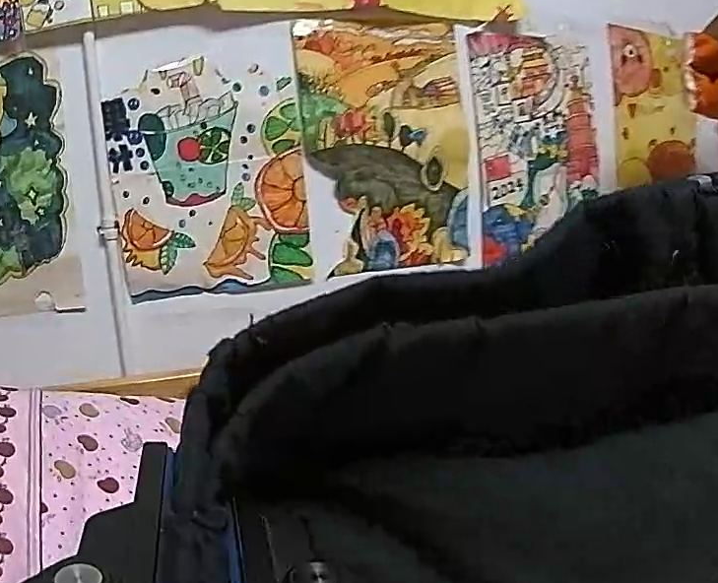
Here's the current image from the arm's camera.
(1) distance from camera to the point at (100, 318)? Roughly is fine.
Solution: 31 inches.
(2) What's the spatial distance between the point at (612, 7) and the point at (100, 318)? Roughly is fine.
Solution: 40 inches.
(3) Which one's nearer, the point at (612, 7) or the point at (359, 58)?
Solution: The point at (359, 58).
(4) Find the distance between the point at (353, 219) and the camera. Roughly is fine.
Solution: 34 inches.
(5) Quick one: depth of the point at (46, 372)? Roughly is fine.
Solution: 31 inches.
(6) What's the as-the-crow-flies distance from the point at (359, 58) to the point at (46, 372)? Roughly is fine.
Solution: 25 inches.
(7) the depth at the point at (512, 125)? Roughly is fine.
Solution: 37 inches.
